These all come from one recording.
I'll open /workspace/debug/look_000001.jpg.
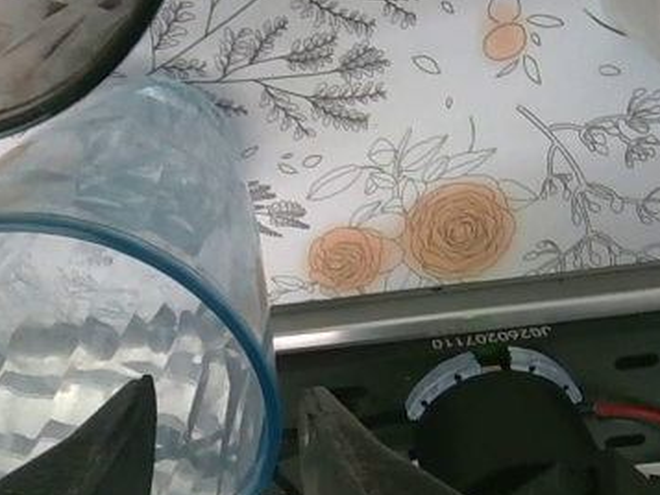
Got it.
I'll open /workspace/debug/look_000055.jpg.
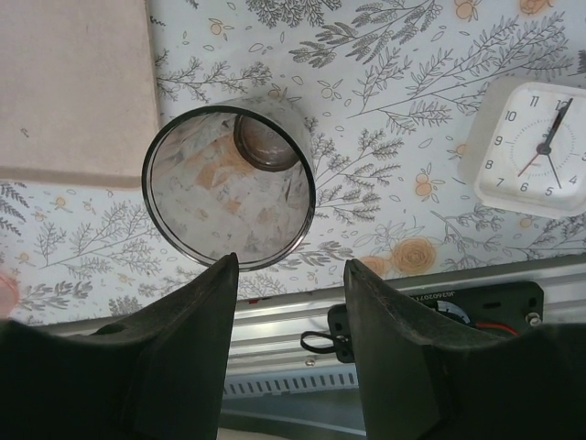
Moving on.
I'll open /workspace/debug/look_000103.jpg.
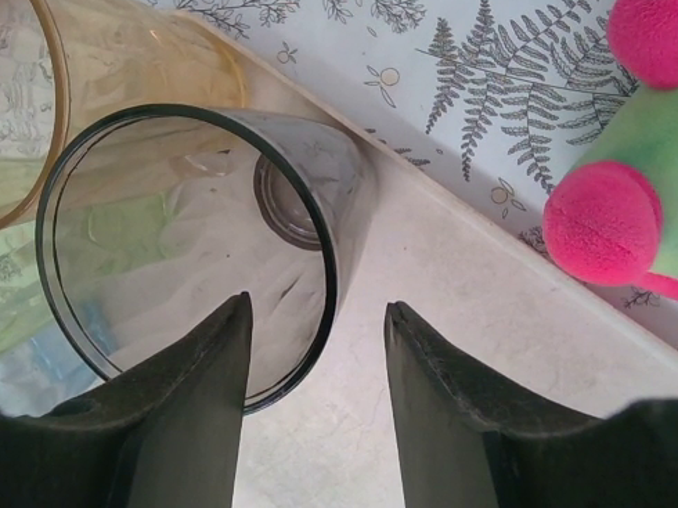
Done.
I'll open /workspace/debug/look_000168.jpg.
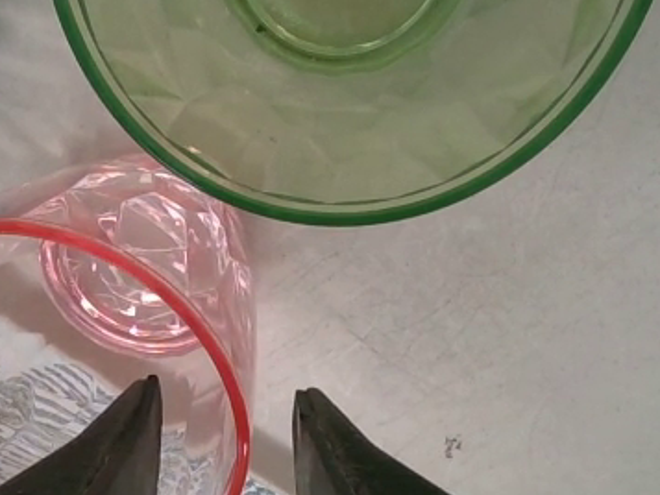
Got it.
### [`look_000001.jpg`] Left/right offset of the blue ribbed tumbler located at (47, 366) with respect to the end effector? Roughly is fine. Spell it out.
Left forty-five millimetres.

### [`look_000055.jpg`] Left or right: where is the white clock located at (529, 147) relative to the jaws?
Right.

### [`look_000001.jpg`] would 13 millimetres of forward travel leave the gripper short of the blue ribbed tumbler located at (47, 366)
Yes.

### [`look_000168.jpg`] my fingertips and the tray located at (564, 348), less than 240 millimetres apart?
Yes.

